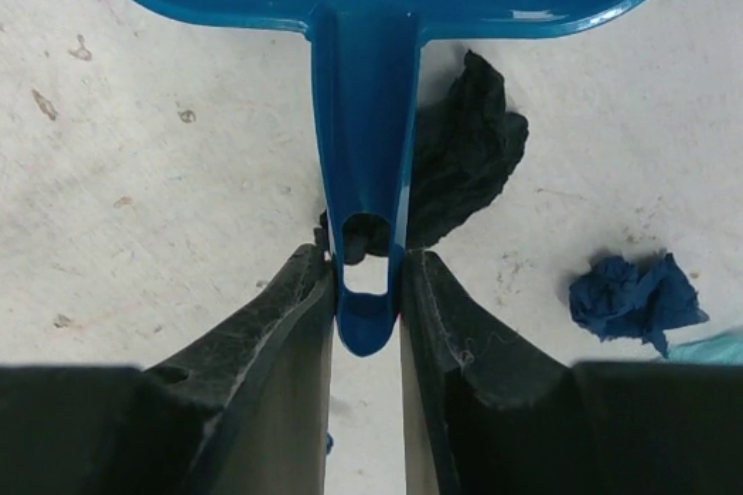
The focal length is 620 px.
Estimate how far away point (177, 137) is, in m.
0.209
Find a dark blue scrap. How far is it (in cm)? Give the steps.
Location: (631, 304)
Opposite edges: (599, 336), (680, 269)
Size in the image = √((680 − 599)² + (336 − 269)²) = 105 px
True size ≈ 4.3 cm
Depth = focal length × true size ÷ size in the image = 620 × 4.3 ÷ 105 = 25.4 cm
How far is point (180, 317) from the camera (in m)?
0.252
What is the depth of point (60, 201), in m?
0.217
